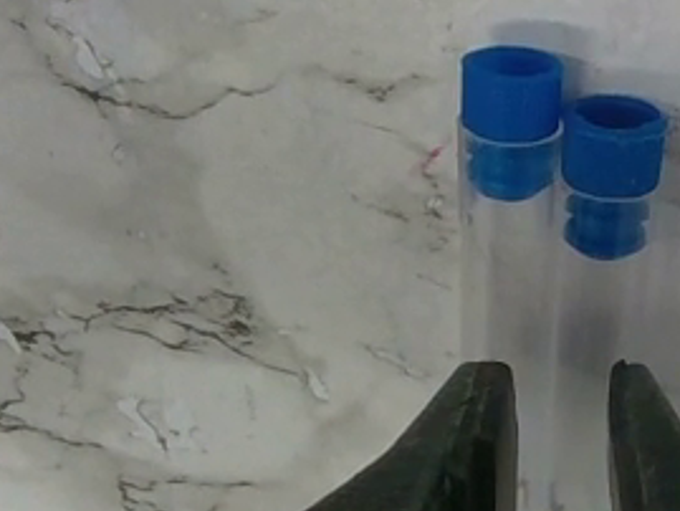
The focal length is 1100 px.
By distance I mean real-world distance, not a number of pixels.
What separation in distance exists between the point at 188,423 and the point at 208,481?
0.01m

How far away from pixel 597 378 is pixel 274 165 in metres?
0.06

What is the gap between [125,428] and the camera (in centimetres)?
20.0

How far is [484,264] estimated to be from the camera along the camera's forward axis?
157mm

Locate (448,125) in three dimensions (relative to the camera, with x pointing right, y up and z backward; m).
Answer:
(0.015, 0.017, -0.148)

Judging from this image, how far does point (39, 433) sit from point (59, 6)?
8.1cm

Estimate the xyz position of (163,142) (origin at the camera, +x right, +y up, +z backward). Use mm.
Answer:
(-24, 16, -168)

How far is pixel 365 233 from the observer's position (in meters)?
0.16

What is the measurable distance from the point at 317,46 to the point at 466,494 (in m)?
0.07

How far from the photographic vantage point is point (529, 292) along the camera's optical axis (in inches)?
6.13

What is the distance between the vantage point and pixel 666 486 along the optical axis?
9.3 cm

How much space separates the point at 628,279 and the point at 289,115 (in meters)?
0.05

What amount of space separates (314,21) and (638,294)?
0.06 metres

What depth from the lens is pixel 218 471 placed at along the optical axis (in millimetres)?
197

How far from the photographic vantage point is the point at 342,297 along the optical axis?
0.555ft

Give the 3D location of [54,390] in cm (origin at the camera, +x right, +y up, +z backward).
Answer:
(-4.7, -2.3, -20.2)

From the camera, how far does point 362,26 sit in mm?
146

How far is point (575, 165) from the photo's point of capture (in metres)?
0.13
